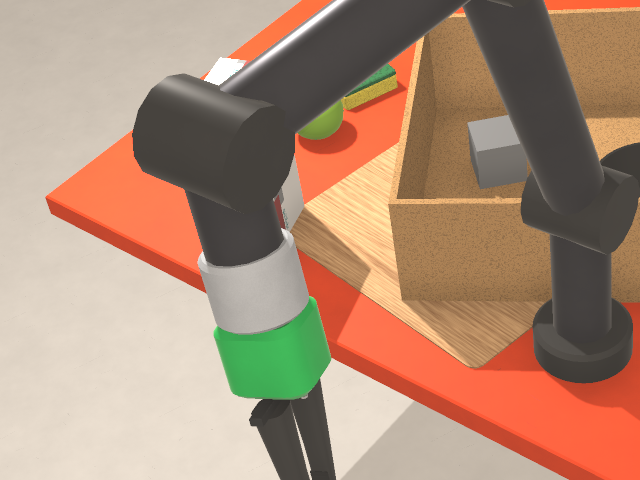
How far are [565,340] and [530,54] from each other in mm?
355

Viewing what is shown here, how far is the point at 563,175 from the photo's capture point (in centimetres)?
103.0

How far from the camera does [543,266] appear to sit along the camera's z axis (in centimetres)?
124.2

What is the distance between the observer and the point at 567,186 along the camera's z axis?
1.04m

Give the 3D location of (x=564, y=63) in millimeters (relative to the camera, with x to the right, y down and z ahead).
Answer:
(169, -122, 953)

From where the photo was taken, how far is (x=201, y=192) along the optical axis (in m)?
0.80

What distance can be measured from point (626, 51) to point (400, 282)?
362 mm

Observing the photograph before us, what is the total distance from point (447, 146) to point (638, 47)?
8.64 inches

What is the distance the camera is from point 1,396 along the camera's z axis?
2.30 m

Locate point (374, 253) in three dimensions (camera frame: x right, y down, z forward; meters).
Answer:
(0.053, 0.013, 1.353)

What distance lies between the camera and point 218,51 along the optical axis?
2.98 m

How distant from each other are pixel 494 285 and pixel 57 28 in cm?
208.7

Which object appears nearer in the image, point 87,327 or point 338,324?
point 338,324

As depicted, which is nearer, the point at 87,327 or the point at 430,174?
the point at 430,174

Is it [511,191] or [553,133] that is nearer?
[553,133]

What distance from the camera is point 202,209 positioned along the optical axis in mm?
813

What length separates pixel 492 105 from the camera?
1493 mm
